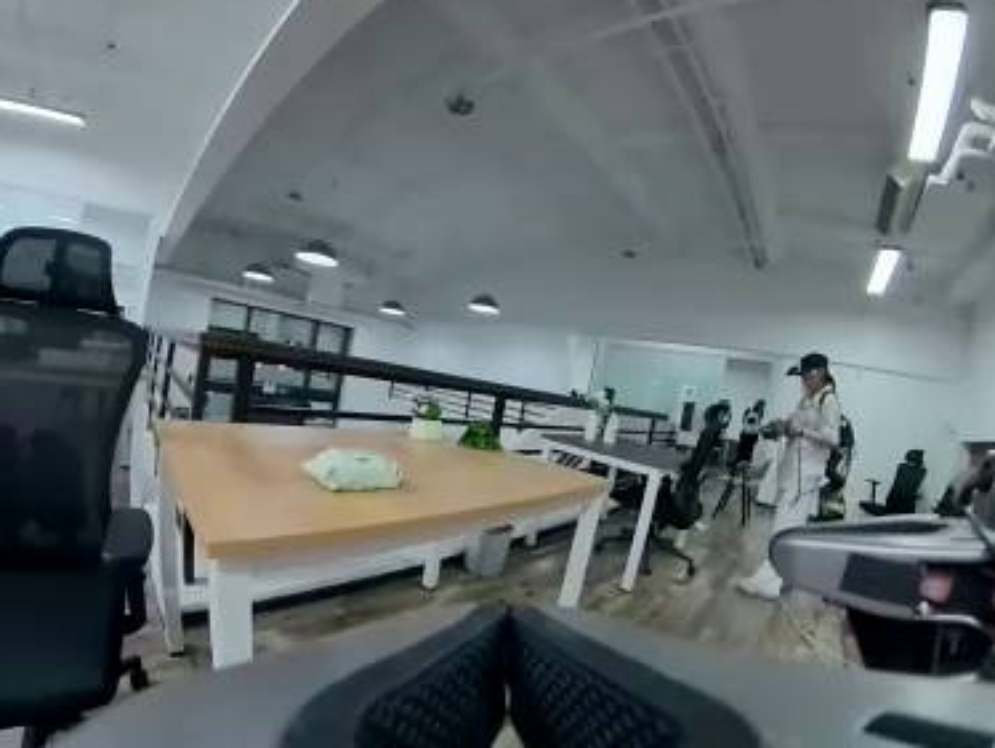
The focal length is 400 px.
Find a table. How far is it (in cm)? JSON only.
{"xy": [262, 499], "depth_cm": 60.9}
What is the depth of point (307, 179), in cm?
465.3
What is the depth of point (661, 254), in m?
5.594
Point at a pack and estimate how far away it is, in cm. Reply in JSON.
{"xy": [355, 472], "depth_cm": 74.4}
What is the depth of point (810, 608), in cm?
208.7
